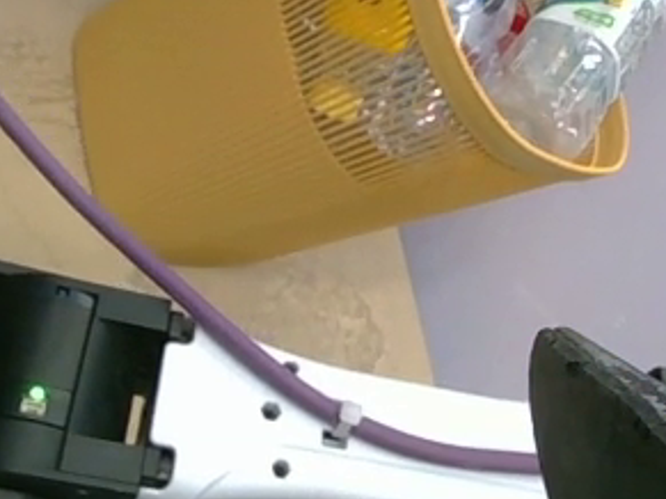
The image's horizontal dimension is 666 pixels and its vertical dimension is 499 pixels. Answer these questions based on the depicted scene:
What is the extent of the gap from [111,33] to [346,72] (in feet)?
0.703

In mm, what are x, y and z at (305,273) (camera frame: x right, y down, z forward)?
(-24, 19, 847)

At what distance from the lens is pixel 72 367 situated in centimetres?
29.4

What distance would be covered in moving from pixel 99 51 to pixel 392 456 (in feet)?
1.466

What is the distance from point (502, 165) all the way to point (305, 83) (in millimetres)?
120

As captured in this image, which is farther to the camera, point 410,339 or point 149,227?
point 410,339

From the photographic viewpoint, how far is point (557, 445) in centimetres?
13.5

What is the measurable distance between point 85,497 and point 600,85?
40.9 cm

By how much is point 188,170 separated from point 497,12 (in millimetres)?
213

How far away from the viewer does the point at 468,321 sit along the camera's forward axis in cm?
97.9

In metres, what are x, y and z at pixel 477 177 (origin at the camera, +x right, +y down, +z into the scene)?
(0.083, -0.042, 0.573)

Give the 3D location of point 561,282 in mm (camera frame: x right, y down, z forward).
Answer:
(211, 29, 925)

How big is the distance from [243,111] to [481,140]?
146 mm

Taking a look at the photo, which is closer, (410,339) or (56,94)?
(56,94)

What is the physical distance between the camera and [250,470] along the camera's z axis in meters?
0.304

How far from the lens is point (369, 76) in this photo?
53.4 centimetres

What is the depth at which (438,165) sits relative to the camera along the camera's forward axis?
1.835 ft

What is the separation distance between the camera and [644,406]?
0.354 ft

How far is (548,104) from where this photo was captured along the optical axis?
0.571m

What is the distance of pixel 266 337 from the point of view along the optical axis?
0.783m
